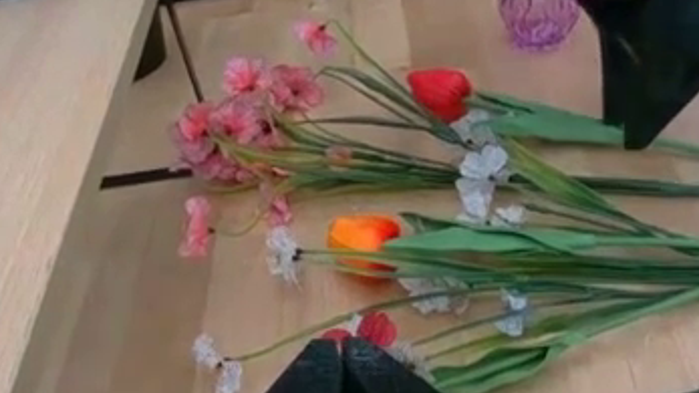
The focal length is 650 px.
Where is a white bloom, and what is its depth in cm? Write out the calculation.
Location: (283, 248)
Opposite edges: (283, 226), (283, 279)
Apparent span = 279 - 226 = 53 px
Physical span ≈ 3.0 cm
Distance = focal length * physical span / apparent span = 650 * 3.0 / 53 = 36.8 cm
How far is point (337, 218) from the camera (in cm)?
37.5
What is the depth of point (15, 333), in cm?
18.6
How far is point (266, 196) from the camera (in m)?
0.434
